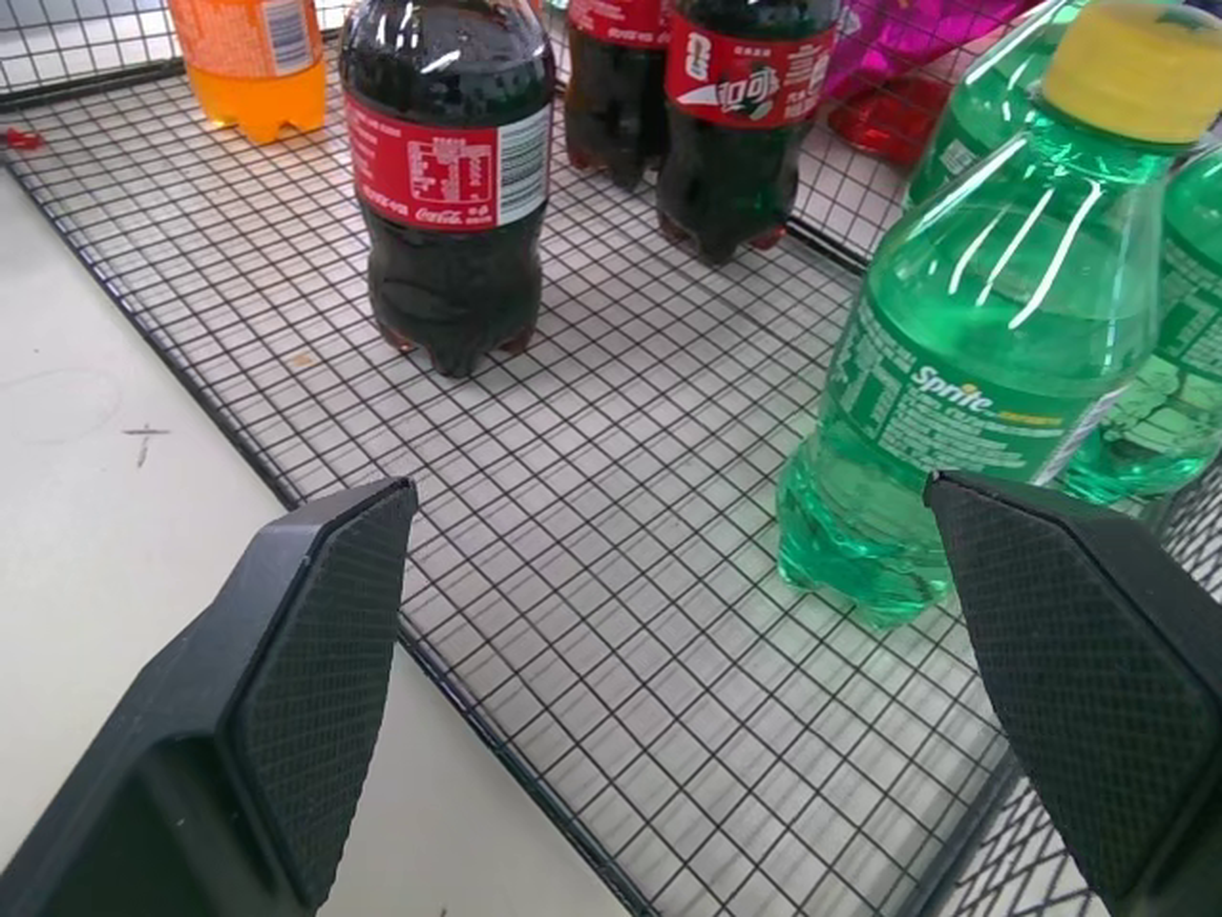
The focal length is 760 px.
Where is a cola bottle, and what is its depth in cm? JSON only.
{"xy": [749, 62], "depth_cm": 27.0}
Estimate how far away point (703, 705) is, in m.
0.212
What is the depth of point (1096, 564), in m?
0.070
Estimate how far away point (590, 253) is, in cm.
34.8
